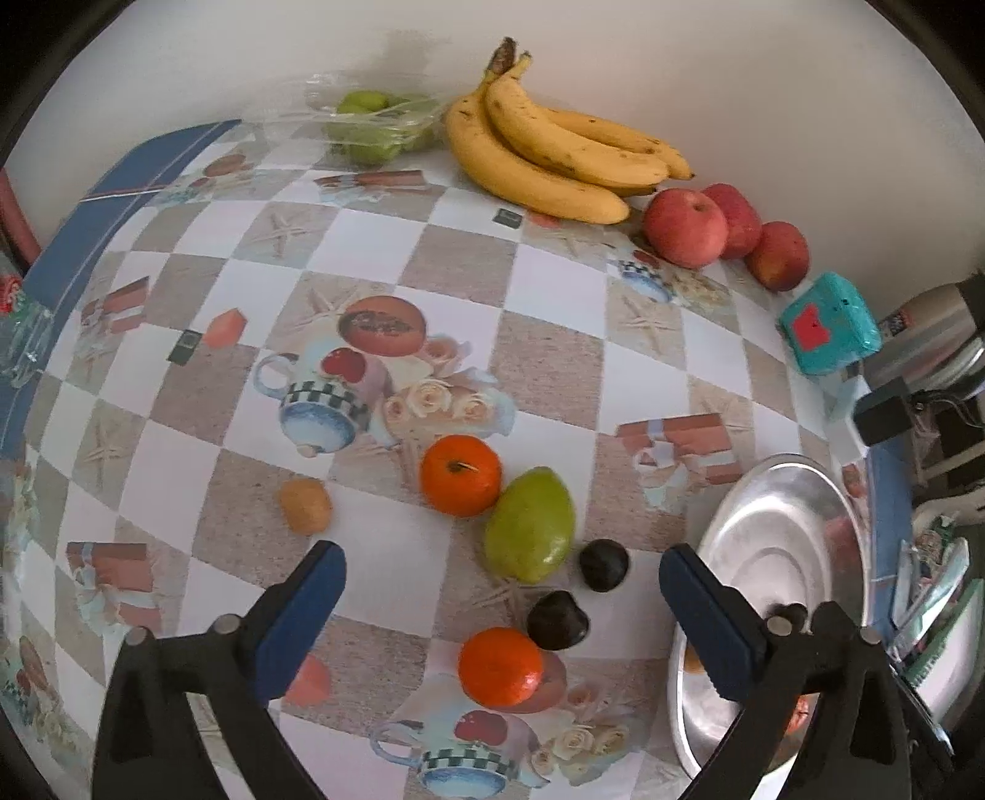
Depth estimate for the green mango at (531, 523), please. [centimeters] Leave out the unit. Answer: 15.1
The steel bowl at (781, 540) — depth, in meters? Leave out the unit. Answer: 0.212
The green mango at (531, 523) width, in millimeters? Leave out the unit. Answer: 36
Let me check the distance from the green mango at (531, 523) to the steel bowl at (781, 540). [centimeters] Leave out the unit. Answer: 20.7
